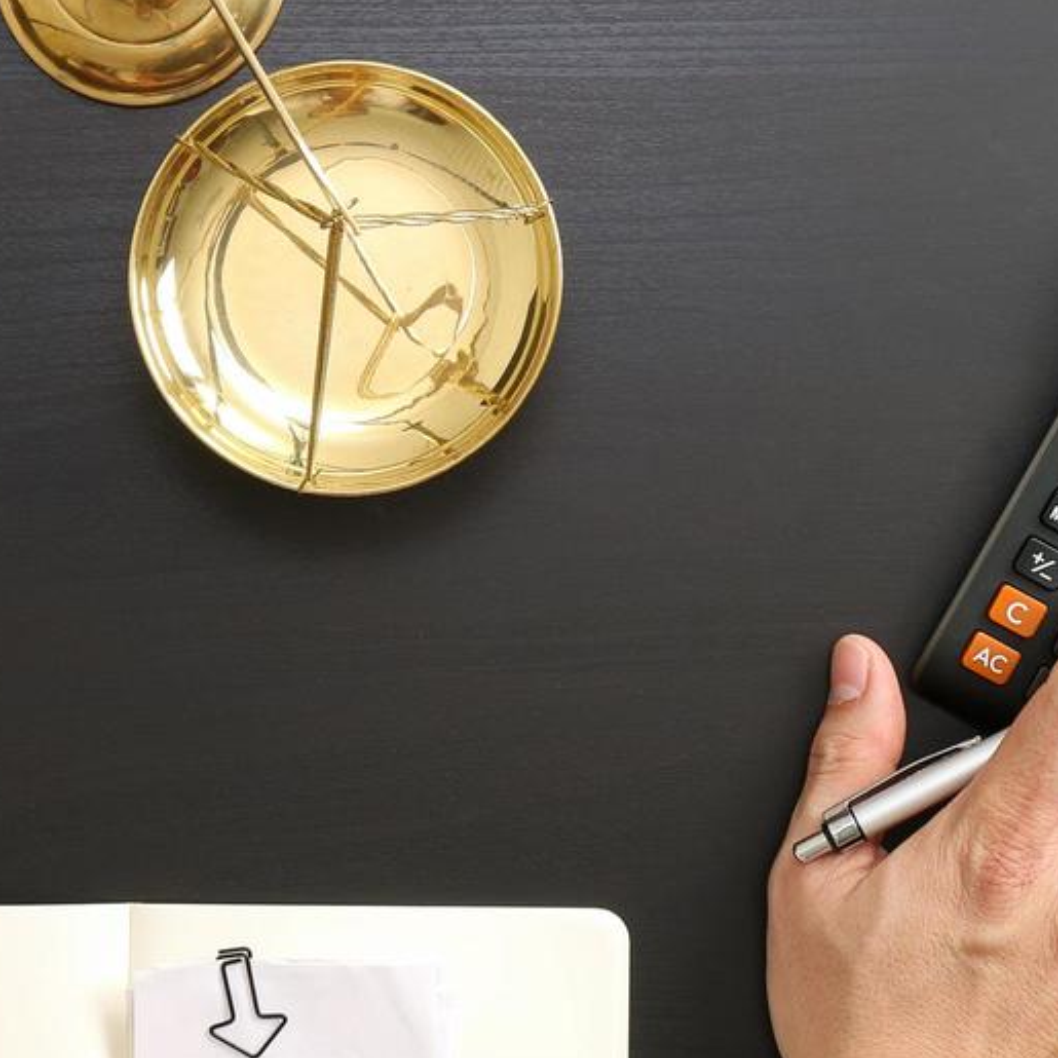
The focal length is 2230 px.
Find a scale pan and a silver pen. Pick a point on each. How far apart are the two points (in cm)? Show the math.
Scale pan: at (387, 303), depth ≈ 53.8 cm
Silver pen: at (978, 750), depth ≈ 56.1 cm
Offset across the image ≈ 18.6 cm
Depth offset = 56.1 - 53.8 = 2.3 cm
Straight-line distance = sqrt(offset across the image^2 + depth offset^2) = sqrt(18.6^2 + 2.3^2) = 18.7 cm
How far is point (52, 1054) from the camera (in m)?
0.574
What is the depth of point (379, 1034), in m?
0.568
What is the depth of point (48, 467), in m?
0.573
